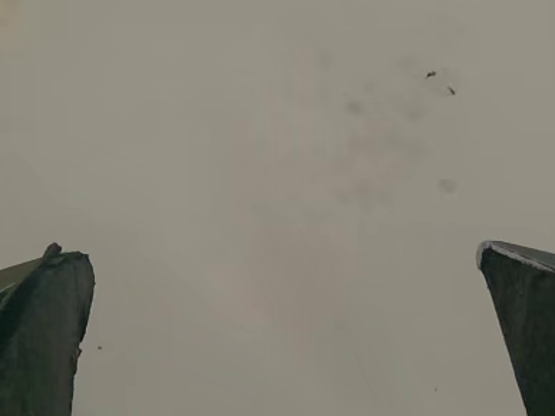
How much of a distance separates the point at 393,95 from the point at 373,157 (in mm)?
36

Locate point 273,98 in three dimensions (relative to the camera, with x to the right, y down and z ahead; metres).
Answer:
(-0.002, -0.047, 0.241)

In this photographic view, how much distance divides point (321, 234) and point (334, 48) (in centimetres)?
9.7

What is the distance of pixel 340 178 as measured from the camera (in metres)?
0.23

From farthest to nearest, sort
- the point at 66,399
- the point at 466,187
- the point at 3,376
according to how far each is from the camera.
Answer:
1. the point at 466,187
2. the point at 66,399
3. the point at 3,376

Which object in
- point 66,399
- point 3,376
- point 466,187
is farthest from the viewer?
point 466,187

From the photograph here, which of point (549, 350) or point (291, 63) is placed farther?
point (291, 63)

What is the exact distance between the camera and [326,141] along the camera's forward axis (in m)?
0.23

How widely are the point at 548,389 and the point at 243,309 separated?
117 mm

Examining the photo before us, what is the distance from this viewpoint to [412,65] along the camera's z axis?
10.23 inches

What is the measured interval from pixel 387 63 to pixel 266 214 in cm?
9.9

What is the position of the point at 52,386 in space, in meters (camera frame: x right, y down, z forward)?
(-0.031, 0.025, 0.078)

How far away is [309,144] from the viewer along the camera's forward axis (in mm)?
232

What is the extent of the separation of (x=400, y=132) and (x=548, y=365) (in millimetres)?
168

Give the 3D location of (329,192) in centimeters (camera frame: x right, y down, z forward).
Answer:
(2.0, -0.6, 22.1)

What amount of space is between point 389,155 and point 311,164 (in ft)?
0.11

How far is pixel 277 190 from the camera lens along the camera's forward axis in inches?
8.60

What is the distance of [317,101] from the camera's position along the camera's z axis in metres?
0.24

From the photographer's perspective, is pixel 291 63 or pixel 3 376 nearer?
pixel 3 376

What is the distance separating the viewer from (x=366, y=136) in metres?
0.24

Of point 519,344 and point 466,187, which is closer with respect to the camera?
point 519,344

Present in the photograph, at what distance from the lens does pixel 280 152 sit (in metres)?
0.23

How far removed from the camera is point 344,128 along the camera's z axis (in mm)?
238
